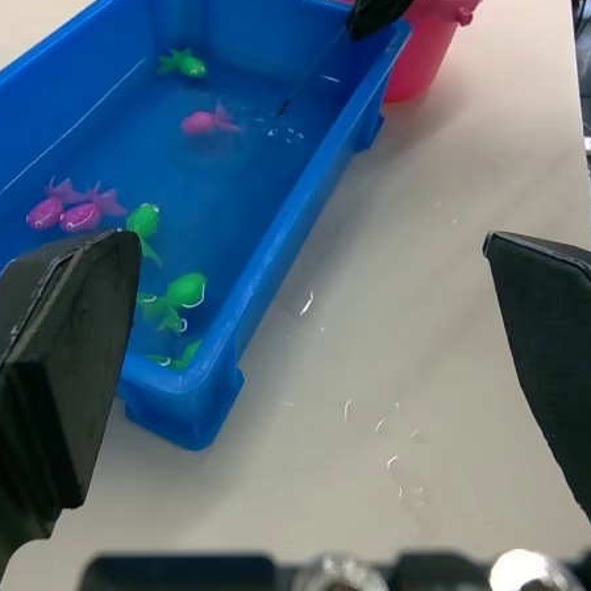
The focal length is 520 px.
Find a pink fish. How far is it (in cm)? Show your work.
Position in the image: (202, 123)
Opposite edges: (181, 121), (231, 117)
Span in the image = √((231 − 181)² + (121 − 117)²) = 50 px
True span ≈ 3.6 cm
Depth = focal length × true span / span in the image = 520 × 3.6 / 50 = 37.4 cm
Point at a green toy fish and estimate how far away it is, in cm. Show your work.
Position in the image: (184, 294)
Opposite edges: (146, 318), (203, 295)
Span in the image = √((203 − 146)² + (318 − 295)²) = 61 px
True span ≈ 3.2 cm
Depth = focal length × true span / span in the image = 520 × 3.2 / 61 = 27.3 cm
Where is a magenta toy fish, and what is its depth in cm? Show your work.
Position in the image: (86, 216)
Opposite edges: (60, 221), (116, 196)
Span in the image = √((116 − 60)² + (221 − 196)²) = 61 px
True span ≈ 3.6 cm
Depth = focal length × true span / span in the image = 520 × 3.6 / 61 = 30.7 cm
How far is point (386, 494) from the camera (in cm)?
24.0
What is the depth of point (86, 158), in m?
0.332
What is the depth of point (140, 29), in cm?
37.2
